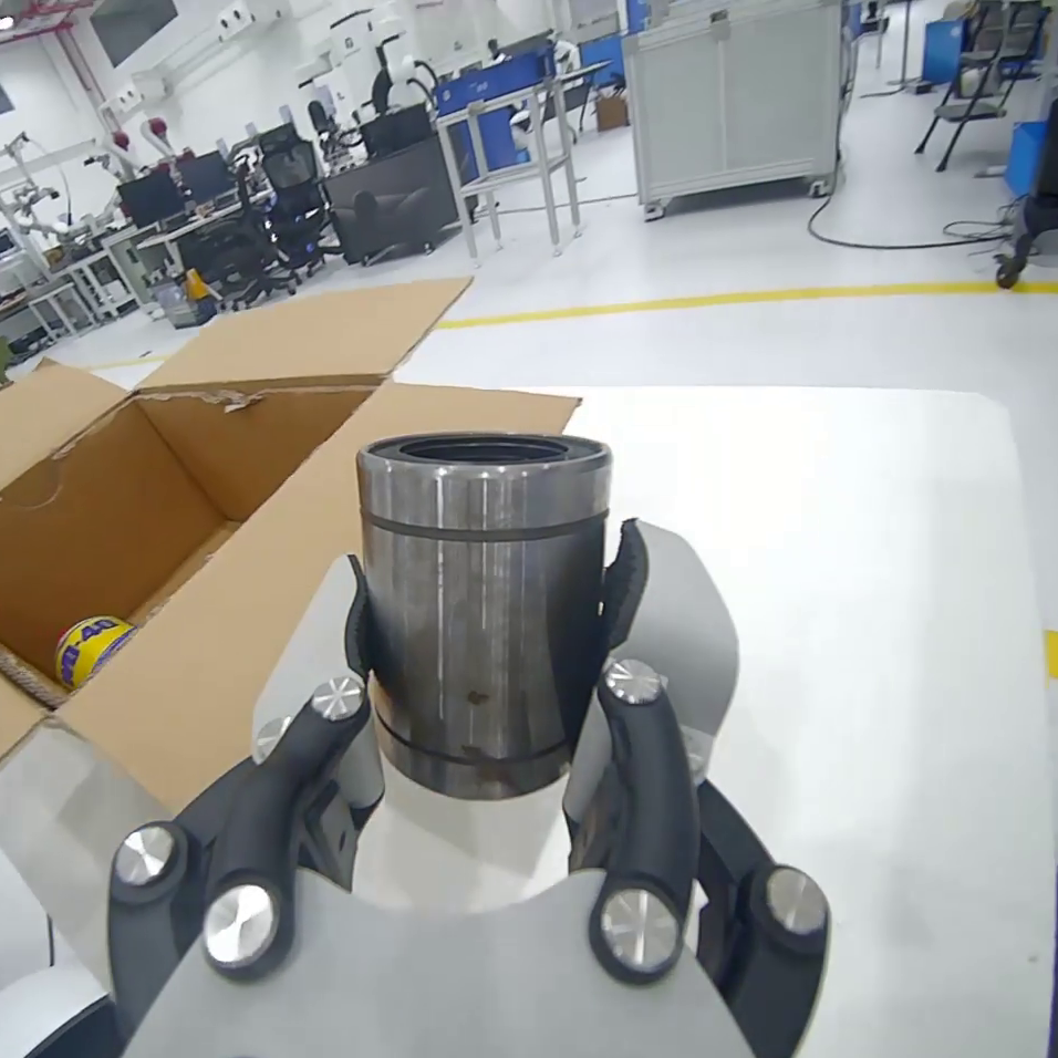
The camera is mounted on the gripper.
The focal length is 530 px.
gripper opening for the steel cylinder (cm): 4.7
the steel cylinder length (cm): 7.9
depth reading for the steel cylinder (cm): 9.6
